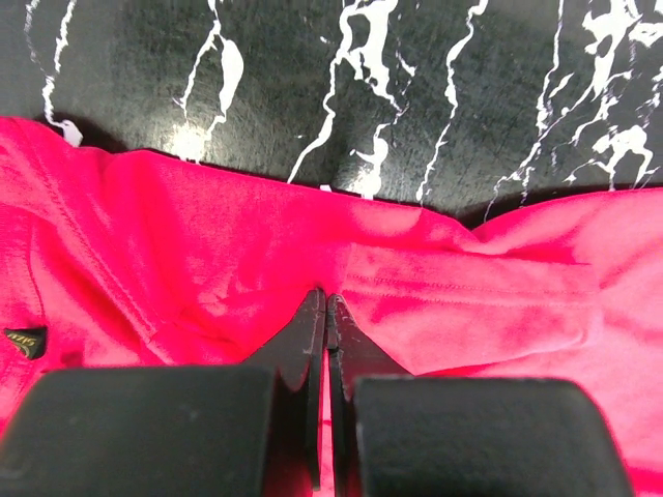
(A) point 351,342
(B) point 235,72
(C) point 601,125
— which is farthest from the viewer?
(C) point 601,125

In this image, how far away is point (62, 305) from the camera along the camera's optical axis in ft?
0.585

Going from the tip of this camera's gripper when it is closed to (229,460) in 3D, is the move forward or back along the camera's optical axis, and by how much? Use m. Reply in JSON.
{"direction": "back", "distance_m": 0.111}

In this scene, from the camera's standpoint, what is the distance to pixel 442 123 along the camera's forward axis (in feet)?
0.577

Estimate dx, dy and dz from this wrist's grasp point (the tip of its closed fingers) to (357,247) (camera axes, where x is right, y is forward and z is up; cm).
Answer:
(1.3, 2.6, 2.1)

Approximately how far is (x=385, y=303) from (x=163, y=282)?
98mm

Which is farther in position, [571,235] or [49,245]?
[571,235]

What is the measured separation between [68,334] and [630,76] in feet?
0.914

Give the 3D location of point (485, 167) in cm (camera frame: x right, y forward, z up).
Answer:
(7.0, 18.4, 3.9)

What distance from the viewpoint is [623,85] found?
0.582 feet

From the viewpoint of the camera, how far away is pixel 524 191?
190 mm

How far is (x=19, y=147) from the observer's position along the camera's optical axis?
0.149m

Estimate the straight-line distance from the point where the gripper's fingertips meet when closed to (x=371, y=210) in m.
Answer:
0.051

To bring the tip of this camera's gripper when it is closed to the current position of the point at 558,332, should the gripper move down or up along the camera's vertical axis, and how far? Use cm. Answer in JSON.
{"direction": "down", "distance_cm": 1.9}

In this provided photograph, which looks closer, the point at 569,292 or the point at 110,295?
the point at 110,295

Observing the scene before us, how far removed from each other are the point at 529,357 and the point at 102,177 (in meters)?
0.217

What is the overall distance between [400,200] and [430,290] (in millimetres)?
43

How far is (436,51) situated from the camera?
0.166m

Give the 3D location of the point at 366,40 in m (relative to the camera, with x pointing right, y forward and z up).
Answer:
(0.013, 0.162, 0.085)

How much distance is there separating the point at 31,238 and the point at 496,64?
0.694ft

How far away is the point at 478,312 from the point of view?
0.616 feet

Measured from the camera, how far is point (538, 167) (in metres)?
0.186

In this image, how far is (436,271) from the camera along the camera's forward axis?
7.18 inches

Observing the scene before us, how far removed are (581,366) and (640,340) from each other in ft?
0.117

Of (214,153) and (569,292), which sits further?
(569,292)

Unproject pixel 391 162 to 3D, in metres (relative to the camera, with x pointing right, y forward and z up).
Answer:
(0.026, 0.179, 0.040)

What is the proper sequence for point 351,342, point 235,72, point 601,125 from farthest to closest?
point 601,125, point 235,72, point 351,342
